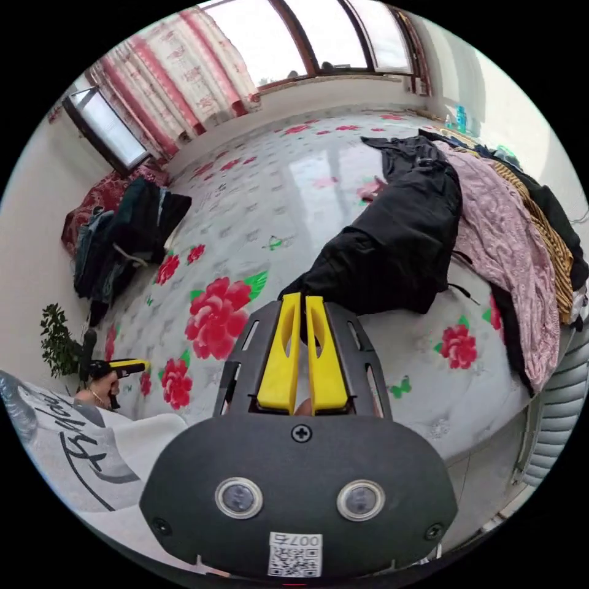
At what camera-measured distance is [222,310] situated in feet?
1.130

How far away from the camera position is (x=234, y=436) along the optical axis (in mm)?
42

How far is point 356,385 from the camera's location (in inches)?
2.43

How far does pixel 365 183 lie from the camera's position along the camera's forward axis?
1.283ft

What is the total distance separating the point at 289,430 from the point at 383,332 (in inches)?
9.40

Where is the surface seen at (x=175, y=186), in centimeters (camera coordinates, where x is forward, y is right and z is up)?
(101.6, -98.6, 92.4)

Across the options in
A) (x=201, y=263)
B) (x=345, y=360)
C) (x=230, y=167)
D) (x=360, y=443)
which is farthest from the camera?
(x=230, y=167)

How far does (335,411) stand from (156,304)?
60.7cm

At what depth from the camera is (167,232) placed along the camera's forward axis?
1.741 feet

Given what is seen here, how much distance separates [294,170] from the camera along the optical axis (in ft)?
1.694

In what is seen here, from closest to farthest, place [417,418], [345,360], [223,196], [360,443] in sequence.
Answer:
[360,443]
[345,360]
[417,418]
[223,196]

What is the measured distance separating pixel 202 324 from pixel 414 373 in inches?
16.15

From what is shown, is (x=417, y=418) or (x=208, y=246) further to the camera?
(x=208, y=246)

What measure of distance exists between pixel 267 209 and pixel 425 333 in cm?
47.5

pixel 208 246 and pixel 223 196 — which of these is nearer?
pixel 208 246

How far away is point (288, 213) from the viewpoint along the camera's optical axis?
0.413m

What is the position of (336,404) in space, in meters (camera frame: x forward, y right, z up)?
(0.057, 0.015, -0.039)

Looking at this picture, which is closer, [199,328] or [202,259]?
[199,328]

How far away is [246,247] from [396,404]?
0.436m

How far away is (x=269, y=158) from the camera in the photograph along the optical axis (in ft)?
2.086

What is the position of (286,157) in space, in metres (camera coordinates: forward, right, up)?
(0.593, -0.042, 0.615)

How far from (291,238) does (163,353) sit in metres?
0.430

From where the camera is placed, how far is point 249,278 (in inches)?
14.01
